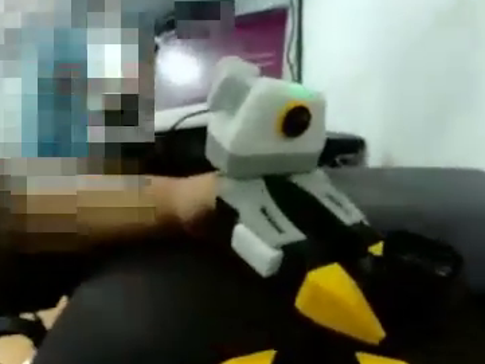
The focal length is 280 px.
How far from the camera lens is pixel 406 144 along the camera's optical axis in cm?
82.5

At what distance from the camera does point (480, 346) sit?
85mm

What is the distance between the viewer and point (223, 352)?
0.121 m

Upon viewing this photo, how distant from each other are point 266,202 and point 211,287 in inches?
2.67

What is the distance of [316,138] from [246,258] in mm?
98

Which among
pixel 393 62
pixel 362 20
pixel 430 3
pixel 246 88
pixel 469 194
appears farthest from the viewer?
pixel 362 20

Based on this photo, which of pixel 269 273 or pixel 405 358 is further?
pixel 269 273

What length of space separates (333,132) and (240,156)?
133.6 centimetres

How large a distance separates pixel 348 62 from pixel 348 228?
1300 millimetres

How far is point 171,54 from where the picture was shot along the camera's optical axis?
660 mm

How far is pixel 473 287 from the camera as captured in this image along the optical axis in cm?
13.1

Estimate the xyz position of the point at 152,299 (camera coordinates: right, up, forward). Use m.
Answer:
(-0.064, -0.074, 0.173)

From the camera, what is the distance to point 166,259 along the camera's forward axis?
0.226 meters

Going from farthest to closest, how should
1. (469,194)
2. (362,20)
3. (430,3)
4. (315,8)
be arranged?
(315,8), (362,20), (430,3), (469,194)

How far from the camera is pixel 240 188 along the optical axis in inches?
7.11

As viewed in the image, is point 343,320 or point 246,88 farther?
point 246,88

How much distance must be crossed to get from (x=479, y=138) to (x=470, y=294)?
58.4 cm

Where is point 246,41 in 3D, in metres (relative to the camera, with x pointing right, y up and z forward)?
(-0.008, 0.303, 0.561)

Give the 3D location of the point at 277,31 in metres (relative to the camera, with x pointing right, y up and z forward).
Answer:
(0.052, 0.313, 0.529)

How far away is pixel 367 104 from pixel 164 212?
1083mm

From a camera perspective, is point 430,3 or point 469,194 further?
point 430,3

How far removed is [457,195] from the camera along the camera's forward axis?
1.050ft

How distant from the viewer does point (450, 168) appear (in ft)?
1.650
